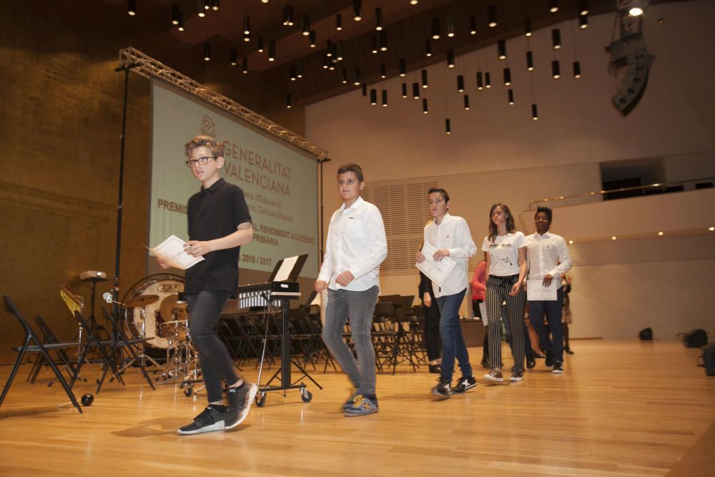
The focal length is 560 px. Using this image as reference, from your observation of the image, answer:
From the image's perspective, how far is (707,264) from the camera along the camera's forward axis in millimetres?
12969

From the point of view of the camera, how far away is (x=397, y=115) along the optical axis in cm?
1490

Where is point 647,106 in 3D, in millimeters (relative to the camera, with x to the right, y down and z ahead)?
(7060, -3221, 13555)

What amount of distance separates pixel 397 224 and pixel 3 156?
913 centimetres

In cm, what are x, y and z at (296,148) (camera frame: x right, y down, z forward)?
(-128, -189, 1167)

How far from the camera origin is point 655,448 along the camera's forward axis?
76.2 inches

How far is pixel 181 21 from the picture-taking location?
8422mm

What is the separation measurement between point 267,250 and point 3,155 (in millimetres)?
4278

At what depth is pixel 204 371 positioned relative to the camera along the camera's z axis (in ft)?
8.43

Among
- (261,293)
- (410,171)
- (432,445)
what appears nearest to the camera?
(432,445)

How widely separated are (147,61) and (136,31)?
230 centimetres

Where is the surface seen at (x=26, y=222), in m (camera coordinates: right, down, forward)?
(-4.75, -0.23, 7.99)

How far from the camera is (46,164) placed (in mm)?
8328

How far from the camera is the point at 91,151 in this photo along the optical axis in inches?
354

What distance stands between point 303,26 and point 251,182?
2827 mm

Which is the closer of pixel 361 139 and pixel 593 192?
pixel 593 192

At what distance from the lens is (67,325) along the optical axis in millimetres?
8383

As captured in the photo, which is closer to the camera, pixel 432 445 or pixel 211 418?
pixel 432 445

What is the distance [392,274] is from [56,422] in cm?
1173

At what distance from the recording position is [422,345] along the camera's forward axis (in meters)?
9.10

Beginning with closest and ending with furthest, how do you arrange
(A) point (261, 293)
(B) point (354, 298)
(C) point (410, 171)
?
(B) point (354, 298) → (A) point (261, 293) → (C) point (410, 171)

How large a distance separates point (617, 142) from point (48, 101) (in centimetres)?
1214

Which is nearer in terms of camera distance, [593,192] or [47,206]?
[47,206]
